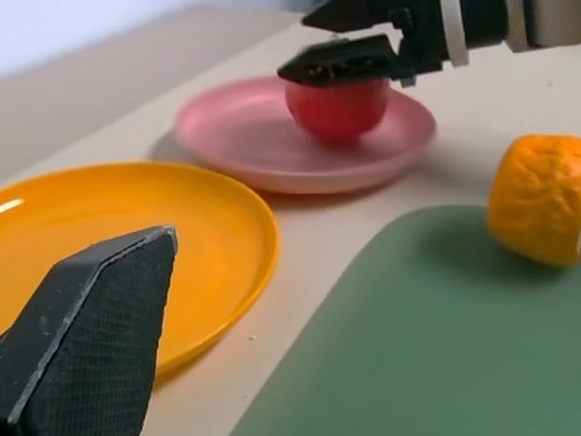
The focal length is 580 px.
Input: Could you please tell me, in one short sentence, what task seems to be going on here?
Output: A robot gripper seems to be placing a round red object on a pink plate or picking it up from there.
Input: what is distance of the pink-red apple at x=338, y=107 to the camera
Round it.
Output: Around 16 inches
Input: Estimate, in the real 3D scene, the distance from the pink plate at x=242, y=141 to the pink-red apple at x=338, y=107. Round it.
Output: Around 3 inches
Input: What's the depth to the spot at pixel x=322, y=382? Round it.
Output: Around 10 inches
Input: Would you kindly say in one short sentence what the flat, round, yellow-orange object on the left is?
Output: It is a yellow-orange plate.
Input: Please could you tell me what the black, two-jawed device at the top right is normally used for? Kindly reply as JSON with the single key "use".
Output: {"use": "grasping and holding objects"}
